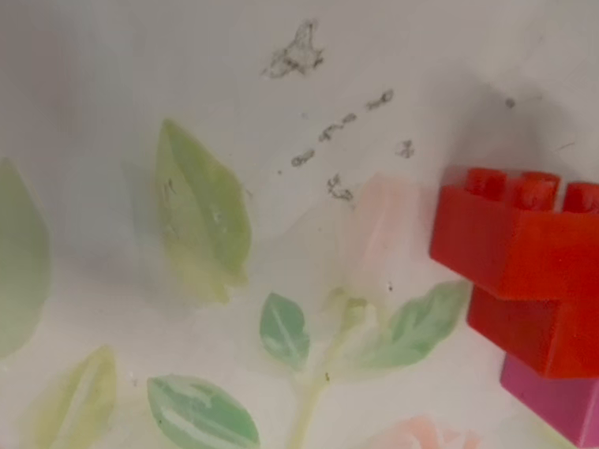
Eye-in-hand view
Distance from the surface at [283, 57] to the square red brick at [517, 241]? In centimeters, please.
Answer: Roughly 6.7 cm in a straight line.
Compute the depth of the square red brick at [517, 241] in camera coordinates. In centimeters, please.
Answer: Looks like 12.6 cm.
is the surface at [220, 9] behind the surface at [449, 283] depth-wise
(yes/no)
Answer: no
